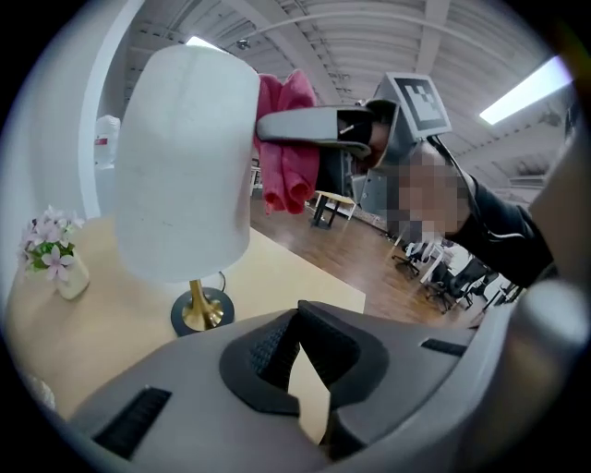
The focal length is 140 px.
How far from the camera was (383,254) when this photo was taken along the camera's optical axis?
9.136 ft

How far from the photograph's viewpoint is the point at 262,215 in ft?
9.043

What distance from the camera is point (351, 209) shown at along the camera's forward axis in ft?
14.186

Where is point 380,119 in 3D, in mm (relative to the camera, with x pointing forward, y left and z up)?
(102, -84, 113)

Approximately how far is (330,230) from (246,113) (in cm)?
311.6

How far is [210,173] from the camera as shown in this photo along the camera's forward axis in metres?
0.098

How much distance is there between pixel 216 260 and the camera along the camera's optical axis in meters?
0.109

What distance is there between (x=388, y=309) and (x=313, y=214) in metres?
2.839

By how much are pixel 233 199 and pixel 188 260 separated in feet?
0.197

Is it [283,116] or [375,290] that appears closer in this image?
[283,116]

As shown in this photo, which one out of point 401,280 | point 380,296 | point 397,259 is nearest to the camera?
point 380,296

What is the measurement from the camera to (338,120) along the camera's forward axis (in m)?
0.107

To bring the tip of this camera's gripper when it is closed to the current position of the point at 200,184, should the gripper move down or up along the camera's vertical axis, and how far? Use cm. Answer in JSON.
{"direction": "up", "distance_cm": 8.7}

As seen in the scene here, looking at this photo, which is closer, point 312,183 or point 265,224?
point 312,183

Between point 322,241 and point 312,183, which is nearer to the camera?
point 312,183

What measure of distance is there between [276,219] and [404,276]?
9.094 feet

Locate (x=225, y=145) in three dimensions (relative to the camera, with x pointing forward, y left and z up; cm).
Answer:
(10.0, 6.1, 7.6)

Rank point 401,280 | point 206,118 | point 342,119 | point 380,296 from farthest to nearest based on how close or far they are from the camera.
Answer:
point 401,280, point 380,296, point 342,119, point 206,118

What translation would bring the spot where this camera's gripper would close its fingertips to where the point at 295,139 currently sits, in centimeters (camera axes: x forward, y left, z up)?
(0.9, 0.8, 14.3)

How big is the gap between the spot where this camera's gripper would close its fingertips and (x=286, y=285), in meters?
0.303

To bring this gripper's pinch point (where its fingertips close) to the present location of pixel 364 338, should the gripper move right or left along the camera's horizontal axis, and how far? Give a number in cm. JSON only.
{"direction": "right", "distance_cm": 1.8}

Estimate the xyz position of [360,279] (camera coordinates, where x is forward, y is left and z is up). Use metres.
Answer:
(1.811, -0.906, -0.651)

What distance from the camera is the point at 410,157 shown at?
105 mm

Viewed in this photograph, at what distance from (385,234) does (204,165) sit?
16.669 feet

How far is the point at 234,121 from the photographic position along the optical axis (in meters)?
0.093

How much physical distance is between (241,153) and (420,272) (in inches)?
153.81

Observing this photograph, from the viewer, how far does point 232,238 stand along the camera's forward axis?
0.392ft
